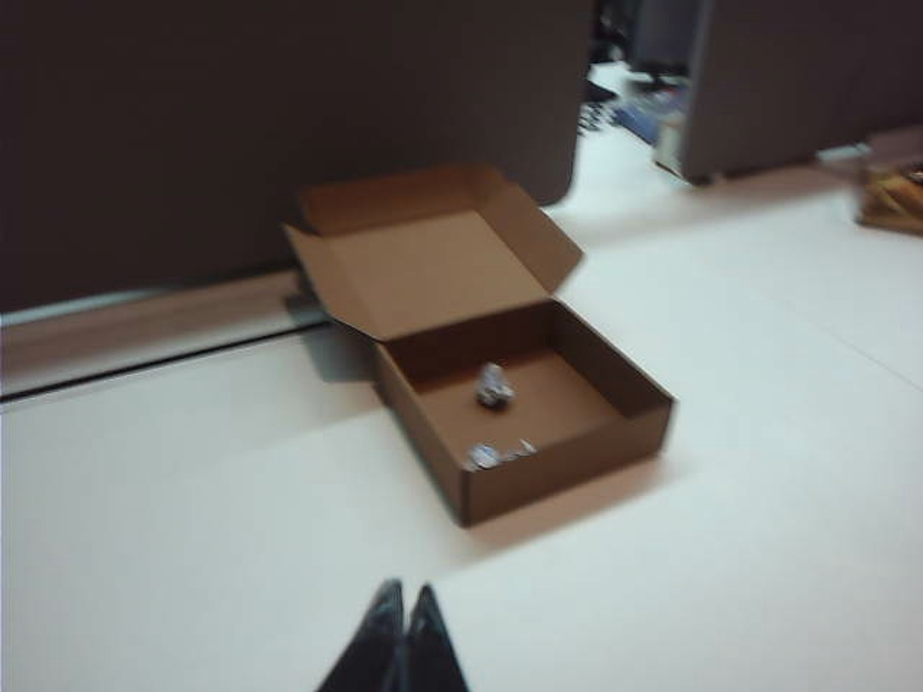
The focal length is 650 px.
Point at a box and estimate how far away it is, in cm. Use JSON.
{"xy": [437, 260], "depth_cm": 73.3}
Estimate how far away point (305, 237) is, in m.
0.705
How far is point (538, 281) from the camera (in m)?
0.720
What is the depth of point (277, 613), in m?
0.458
